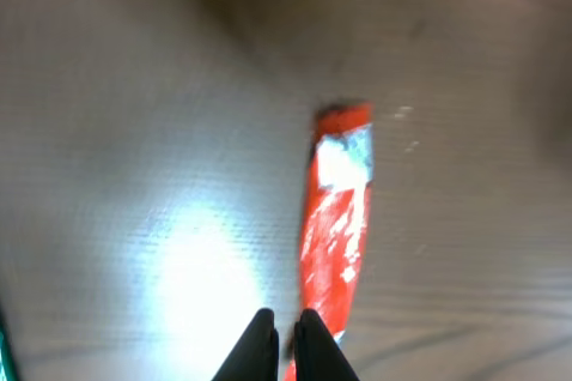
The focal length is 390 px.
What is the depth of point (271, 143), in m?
0.174
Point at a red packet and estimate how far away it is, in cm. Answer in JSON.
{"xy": [340, 179], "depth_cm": 18.6}
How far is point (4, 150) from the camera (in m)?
0.156
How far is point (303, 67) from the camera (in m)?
0.164
